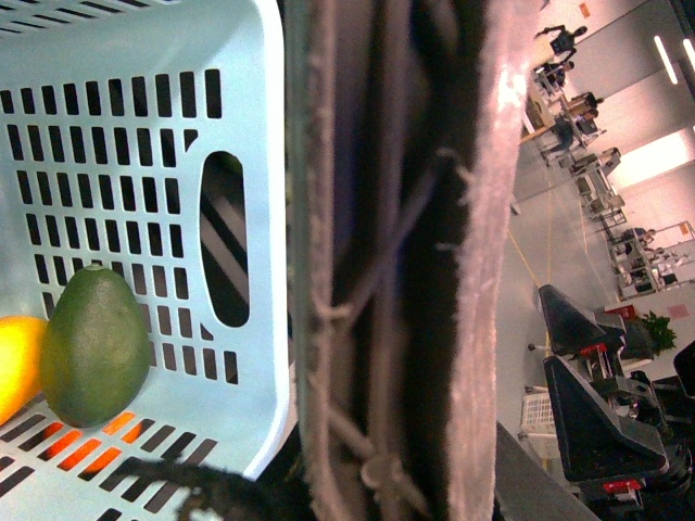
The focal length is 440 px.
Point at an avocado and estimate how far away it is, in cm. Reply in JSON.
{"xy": [95, 350], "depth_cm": 25.5}
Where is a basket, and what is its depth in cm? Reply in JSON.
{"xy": [143, 154], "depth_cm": 26.2}
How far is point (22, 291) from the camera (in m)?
0.299
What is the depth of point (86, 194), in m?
0.276
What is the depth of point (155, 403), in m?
0.286
